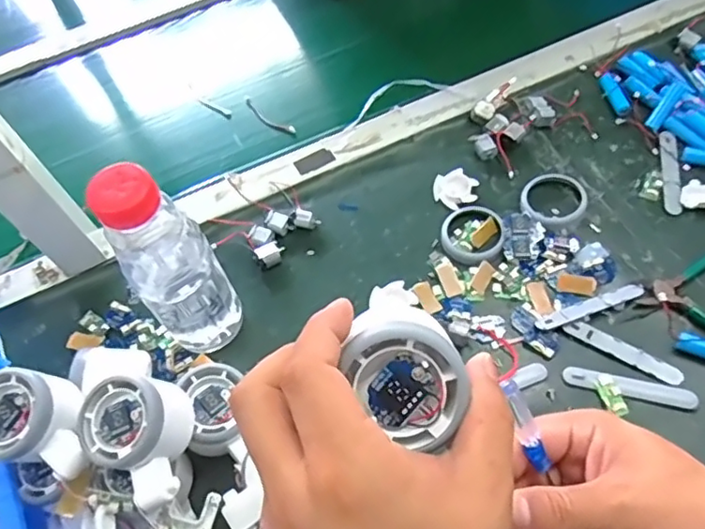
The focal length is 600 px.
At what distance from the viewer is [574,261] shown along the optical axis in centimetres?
52.2

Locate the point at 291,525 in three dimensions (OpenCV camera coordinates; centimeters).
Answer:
(-2.3, 9.7, 22.2)

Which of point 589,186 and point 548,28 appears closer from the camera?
point 589,186

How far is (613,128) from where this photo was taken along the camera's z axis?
1.959 feet

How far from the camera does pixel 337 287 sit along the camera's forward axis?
0.547m

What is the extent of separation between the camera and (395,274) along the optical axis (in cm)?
54.0

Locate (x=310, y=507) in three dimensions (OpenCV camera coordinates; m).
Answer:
(-0.015, 0.087, 0.215)

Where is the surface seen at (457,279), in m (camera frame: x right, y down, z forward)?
(0.093, 0.014, 0.526)

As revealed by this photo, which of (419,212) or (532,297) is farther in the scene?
(419,212)

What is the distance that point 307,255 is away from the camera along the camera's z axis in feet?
1.849

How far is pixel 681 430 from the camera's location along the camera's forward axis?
440 mm

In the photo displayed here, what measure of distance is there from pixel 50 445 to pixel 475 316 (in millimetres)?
332

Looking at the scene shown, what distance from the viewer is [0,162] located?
0.446 metres

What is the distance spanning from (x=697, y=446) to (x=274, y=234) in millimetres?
386

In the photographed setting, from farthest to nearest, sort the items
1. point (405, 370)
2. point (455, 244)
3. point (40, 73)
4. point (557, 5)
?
point (557, 5)
point (40, 73)
point (455, 244)
point (405, 370)

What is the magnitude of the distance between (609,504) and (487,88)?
46.4cm

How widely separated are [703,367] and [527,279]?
14.9 centimetres

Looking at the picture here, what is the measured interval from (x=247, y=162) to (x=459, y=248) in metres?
0.247

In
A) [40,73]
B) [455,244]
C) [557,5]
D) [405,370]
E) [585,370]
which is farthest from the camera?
[557,5]

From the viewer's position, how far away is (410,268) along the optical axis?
540 millimetres

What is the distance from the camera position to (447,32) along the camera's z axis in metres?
0.869

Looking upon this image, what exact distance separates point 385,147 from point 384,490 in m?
0.448
